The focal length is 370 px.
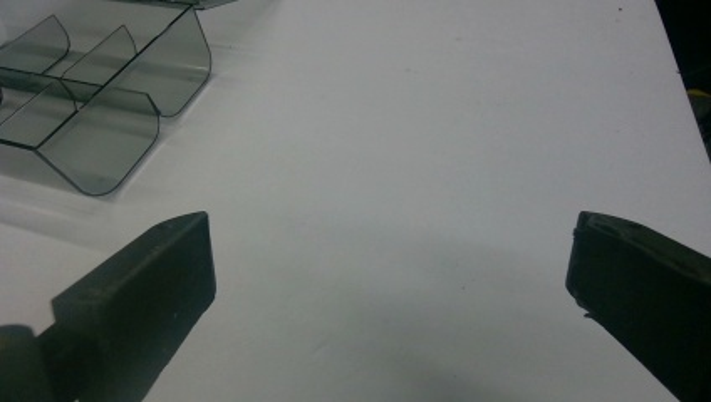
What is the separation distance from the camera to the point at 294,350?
142mm

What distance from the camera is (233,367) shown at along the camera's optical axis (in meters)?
0.14

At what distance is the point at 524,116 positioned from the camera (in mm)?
212

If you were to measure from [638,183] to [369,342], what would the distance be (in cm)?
15.5

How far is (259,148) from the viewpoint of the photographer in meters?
0.20

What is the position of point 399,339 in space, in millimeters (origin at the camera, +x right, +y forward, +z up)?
(18, 143, -55)

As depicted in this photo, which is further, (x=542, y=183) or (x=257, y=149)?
(x=257, y=149)

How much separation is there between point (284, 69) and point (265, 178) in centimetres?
9.4

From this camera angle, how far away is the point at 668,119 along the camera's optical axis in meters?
0.20

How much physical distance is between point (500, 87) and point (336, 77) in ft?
0.34

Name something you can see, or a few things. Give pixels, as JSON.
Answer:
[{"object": "clear compartment box", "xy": [93, 92]}]

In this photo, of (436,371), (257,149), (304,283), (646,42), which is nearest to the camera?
(436,371)

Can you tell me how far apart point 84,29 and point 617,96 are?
14.77 inches

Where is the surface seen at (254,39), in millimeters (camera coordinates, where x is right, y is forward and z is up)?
(-75, 270, 120)

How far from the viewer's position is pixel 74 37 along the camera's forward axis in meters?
0.27

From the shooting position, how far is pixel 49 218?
0.18 metres

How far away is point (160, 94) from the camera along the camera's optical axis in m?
0.21

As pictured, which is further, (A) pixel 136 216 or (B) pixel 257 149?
(B) pixel 257 149
